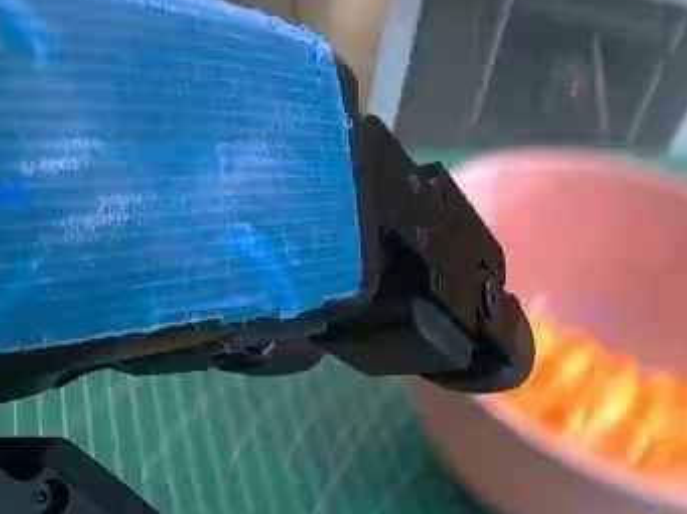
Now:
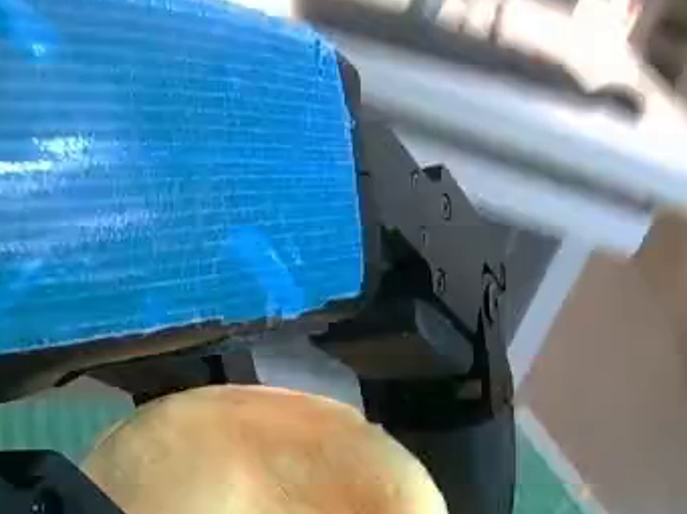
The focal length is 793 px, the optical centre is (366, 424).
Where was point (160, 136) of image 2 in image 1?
on the gripper
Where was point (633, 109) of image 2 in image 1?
out of view
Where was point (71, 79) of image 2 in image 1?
on the gripper
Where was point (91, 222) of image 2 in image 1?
on the gripper
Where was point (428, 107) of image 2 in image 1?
out of view
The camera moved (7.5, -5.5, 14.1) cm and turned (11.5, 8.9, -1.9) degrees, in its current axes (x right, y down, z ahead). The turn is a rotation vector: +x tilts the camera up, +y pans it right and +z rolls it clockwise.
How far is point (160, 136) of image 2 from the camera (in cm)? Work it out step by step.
Same point in image 1: it moves with the camera, so can't triangulate
Estimated depth ≈ 6.6 cm
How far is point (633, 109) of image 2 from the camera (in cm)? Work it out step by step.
Same point in image 1: out of view, so can't triangulate
Estimated depth ≈ 103.1 cm
